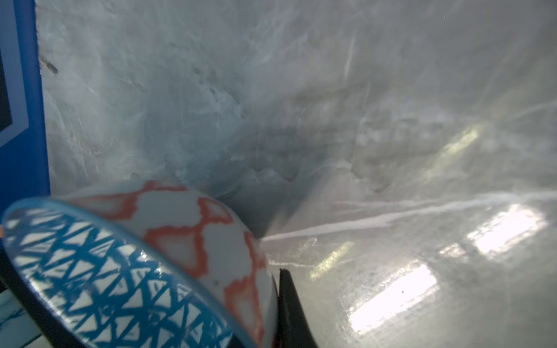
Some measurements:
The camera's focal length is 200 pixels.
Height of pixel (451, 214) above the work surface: 0.0 cm
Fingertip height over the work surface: 2.6 cm
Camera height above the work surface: 9.2 cm
